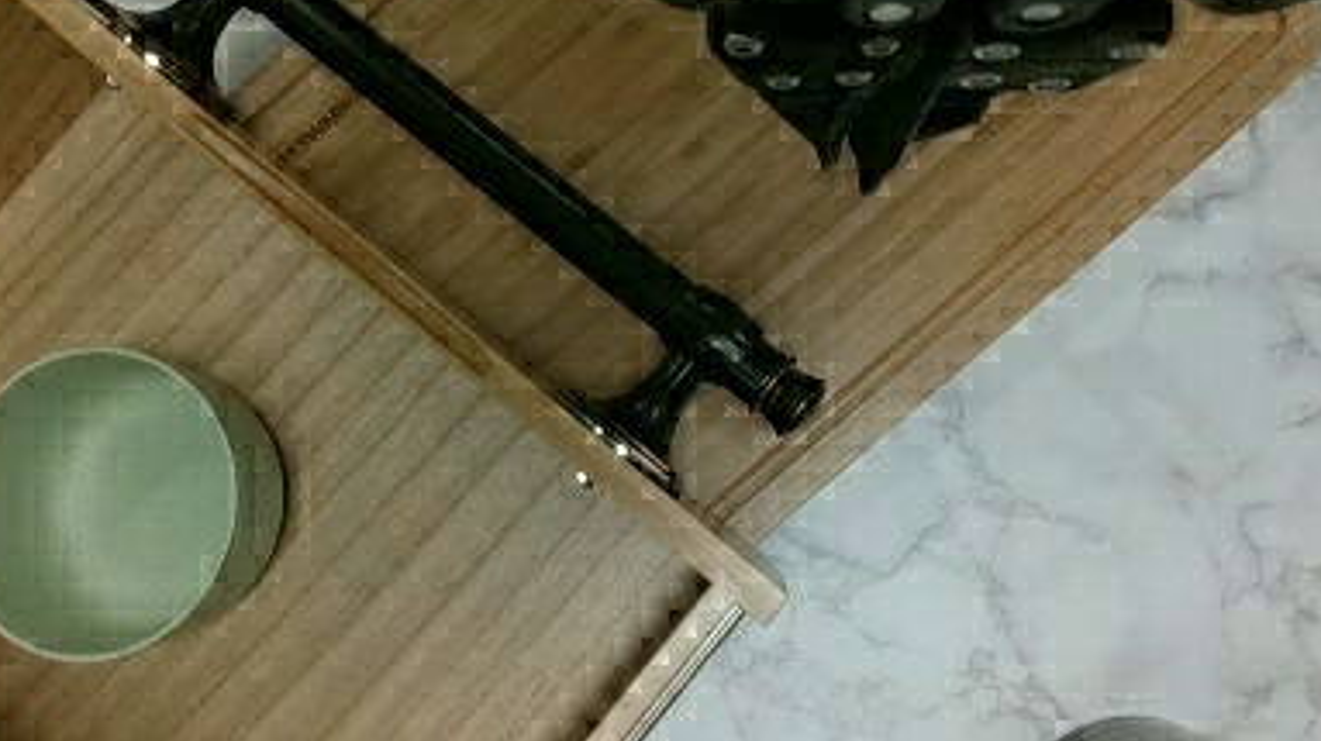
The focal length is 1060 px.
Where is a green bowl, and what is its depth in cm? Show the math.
Pixel: (98, 504)
Edge pixels: (115, 349), (115, 656)
Apparent span = 656 − 349 = 307 px
Real span ≈ 11.2 cm
Distance from the camera = focal length × real span / apparent span = 1060 × 11.2 / 307 = 38.7 cm
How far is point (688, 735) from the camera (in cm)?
43.4
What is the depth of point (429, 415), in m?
0.423
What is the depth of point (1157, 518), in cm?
42.6
